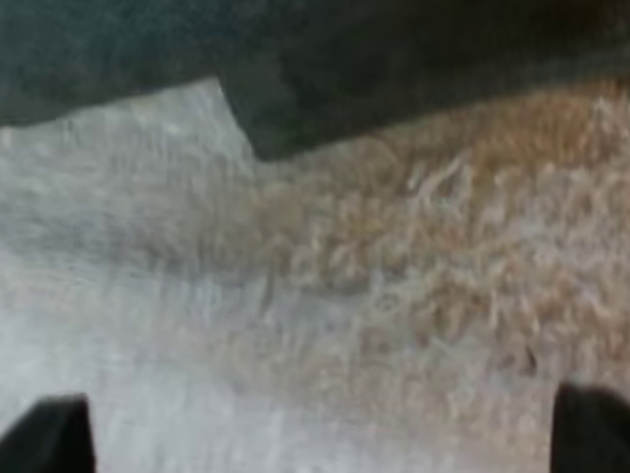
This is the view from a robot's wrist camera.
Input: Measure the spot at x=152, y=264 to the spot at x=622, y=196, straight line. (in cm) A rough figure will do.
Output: Measured in 3D, the distance from the spot at x=152, y=264 to the spot at x=622, y=196 is 9 cm.
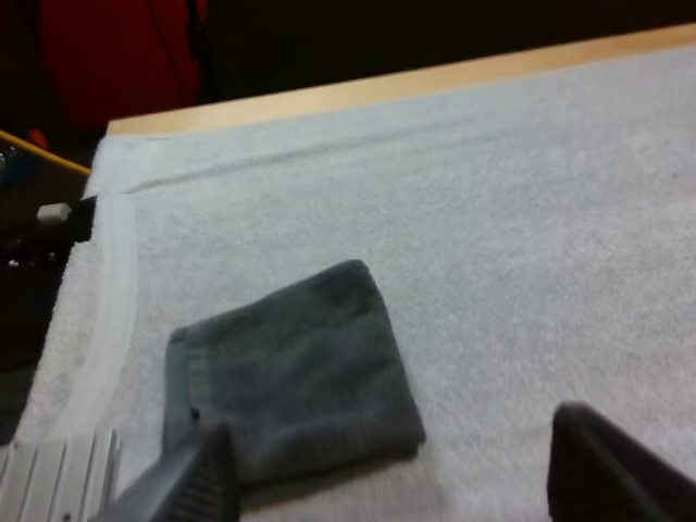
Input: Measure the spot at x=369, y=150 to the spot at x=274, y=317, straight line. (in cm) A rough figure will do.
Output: Measured in 3D, the distance from the spot at x=369, y=150 to the spot at x=274, y=317 is 20 cm.
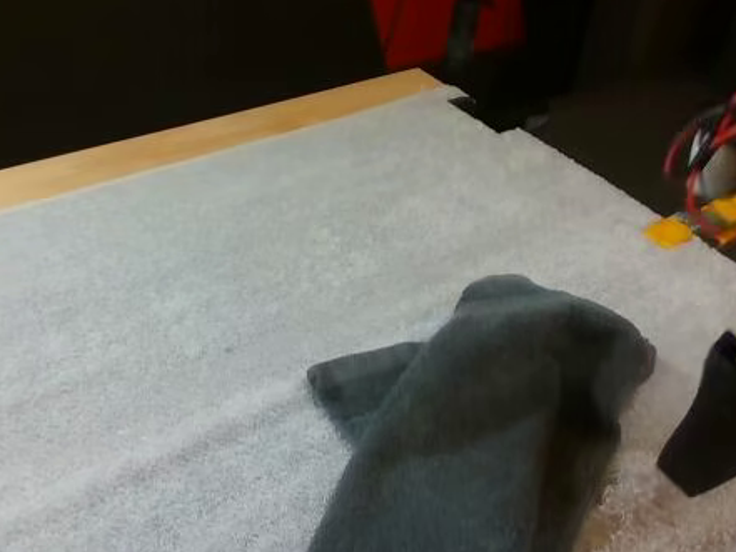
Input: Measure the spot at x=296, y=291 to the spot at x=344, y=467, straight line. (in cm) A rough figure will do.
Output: Measured in 3D, the distance from the spot at x=296, y=291 to the spot at x=344, y=467 is 17 cm.
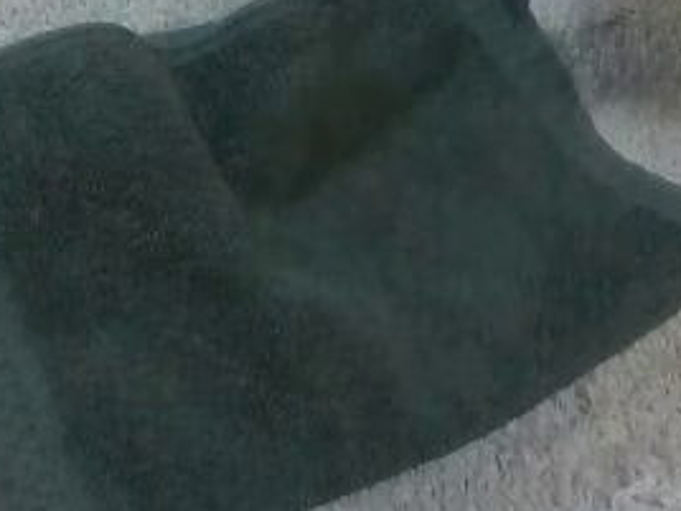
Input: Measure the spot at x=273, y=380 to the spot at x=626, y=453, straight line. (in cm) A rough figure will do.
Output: Measured in 3D, the distance from the spot at x=273, y=380 to the spot at x=626, y=453 is 11 cm.
